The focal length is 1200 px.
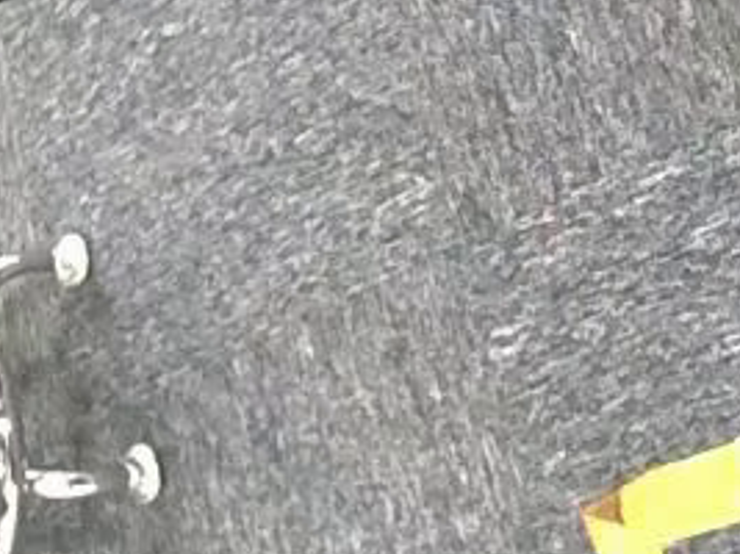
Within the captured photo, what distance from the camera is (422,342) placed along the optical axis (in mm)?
779

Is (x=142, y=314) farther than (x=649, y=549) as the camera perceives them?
Yes

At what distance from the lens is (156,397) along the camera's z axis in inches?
37.87

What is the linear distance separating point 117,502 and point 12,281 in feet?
0.768

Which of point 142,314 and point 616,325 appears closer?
point 616,325

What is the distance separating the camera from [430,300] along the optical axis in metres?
0.774

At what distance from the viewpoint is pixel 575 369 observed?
2.285 feet

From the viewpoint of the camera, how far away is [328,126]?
840mm

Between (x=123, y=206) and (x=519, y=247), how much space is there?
0.397 meters

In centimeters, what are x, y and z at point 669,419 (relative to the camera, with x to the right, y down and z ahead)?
(16.5, 7.9, 65.3)

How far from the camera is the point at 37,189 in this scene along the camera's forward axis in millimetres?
1082

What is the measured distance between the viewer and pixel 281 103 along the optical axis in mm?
874

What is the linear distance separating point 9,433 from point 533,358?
49.4cm

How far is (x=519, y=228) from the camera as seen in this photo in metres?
0.724

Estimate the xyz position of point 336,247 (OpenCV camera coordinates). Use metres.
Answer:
(-0.019, -0.021, 0.833)

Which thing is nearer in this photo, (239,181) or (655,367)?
(655,367)

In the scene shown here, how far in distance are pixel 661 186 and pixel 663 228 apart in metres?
0.023

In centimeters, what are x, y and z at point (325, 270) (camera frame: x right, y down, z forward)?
(-2.7, -0.6, 84.0)

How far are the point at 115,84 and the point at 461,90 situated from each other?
14.55 inches

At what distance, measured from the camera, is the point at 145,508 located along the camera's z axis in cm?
96.8

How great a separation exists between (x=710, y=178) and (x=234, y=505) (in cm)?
44.1
